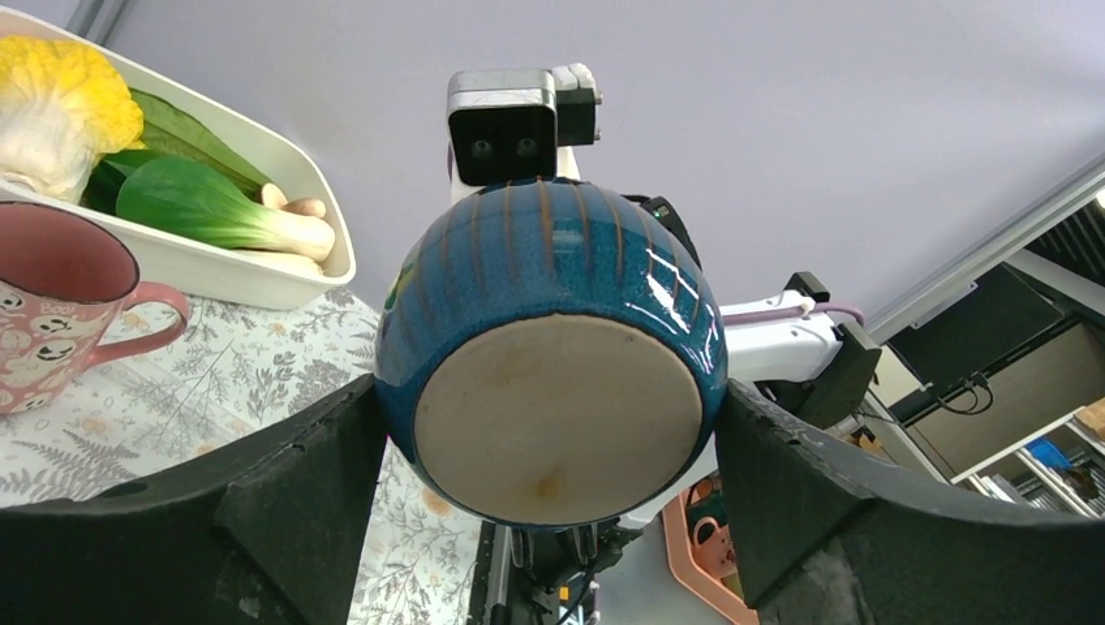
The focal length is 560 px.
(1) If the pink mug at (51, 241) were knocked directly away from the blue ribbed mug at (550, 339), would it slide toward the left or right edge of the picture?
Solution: Left.
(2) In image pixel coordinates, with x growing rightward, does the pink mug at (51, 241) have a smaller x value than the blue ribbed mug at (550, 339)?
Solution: Yes.
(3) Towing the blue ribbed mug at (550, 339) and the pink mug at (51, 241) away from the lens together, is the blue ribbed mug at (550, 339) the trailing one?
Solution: Yes.
